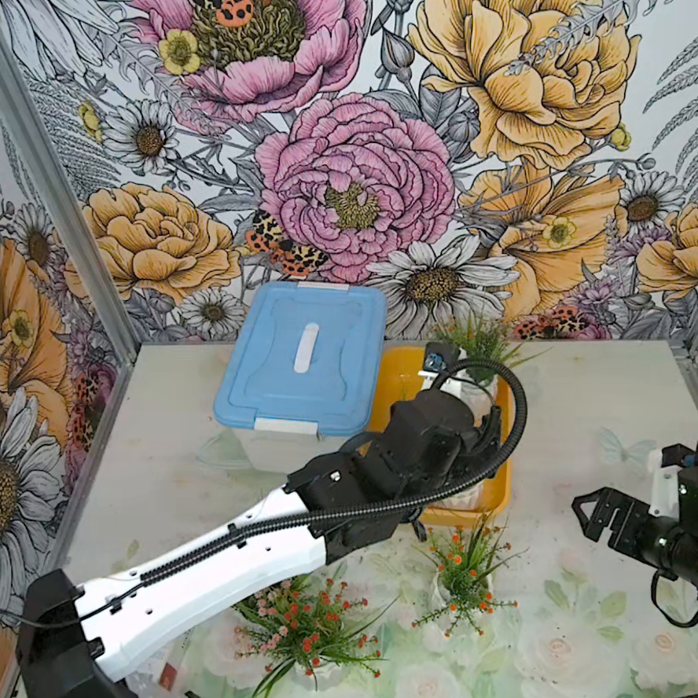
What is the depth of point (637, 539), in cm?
69.9
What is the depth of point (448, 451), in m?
0.52
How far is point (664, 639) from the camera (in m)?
0.86
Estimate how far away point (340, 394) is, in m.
0.93
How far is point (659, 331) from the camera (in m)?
1.27
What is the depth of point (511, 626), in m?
0.88
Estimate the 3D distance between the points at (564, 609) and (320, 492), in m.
0.55
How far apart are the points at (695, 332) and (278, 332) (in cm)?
85.6
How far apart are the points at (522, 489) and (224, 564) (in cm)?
66.7
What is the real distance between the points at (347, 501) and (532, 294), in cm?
82.3
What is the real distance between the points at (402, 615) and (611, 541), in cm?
34.1
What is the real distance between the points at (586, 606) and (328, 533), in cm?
57.9
